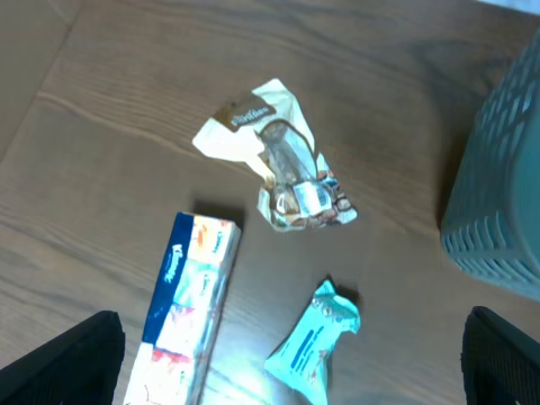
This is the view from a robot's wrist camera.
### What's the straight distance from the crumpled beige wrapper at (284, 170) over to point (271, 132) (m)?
0.053 meters

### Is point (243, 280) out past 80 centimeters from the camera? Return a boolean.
False

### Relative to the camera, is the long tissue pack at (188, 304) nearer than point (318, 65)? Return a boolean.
True

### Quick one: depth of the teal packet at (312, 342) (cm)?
41.4 centimeters

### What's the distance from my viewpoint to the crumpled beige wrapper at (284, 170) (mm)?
459 millimeters

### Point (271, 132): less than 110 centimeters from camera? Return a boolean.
True

